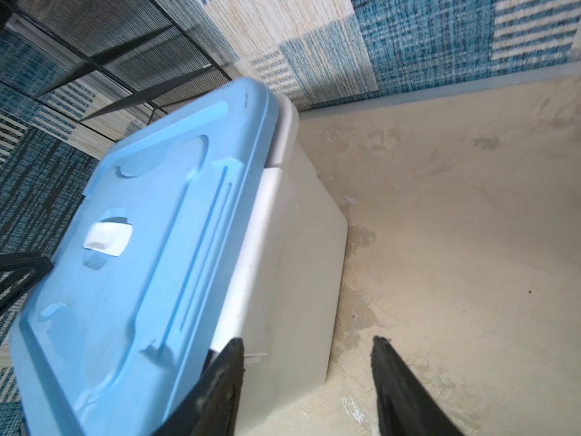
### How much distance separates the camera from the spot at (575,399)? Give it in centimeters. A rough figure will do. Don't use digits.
fifteen centimetres

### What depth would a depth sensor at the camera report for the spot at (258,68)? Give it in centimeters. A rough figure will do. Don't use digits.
forty-three centimetres

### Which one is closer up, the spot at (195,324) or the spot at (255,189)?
the spot at (195,324)

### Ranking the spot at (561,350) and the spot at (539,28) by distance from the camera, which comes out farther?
the spot at (539,28)

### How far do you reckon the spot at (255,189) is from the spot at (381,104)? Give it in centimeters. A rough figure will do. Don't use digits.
twenty-nine centimetres

